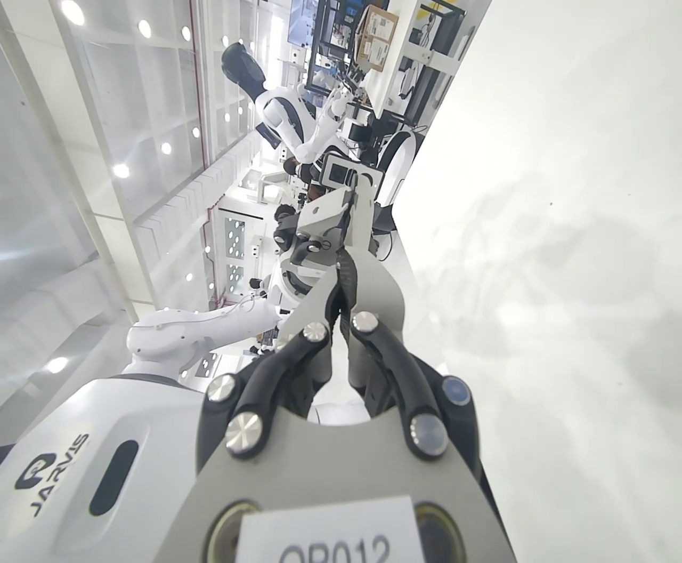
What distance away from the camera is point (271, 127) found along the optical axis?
4.705 ft

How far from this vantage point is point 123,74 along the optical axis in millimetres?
3271

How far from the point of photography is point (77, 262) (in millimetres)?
3331

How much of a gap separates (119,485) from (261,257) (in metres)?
5.757

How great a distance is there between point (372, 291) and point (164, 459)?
0.411 metres

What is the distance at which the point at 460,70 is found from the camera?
39.9 cm

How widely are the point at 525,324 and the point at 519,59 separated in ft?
0.989

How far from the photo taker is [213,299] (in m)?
5.995

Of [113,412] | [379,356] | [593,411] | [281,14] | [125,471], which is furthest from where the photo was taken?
[281,14]

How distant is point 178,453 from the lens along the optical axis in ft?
1.066

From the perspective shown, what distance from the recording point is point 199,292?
5.651 meters

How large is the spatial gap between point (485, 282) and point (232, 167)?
6.263m

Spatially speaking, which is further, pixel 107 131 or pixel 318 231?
pixel 107 131

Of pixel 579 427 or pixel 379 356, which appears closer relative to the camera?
pixel 379 356

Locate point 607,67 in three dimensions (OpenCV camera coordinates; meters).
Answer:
(0.205, -0.159, 0.186)

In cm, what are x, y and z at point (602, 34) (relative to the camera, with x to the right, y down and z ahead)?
(21.0, -19.3, 19.3)

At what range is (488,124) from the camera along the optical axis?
12.11 inches

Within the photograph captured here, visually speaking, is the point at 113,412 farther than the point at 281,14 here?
No

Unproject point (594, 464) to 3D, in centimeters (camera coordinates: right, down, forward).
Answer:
(15.5, 12.0, 14.8)

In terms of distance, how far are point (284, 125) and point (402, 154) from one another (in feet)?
2.524

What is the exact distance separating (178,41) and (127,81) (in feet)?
4.133

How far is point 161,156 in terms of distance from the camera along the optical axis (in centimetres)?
415.5

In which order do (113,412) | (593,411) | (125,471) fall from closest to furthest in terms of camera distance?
(593,411) < (125,471) < (113,412)
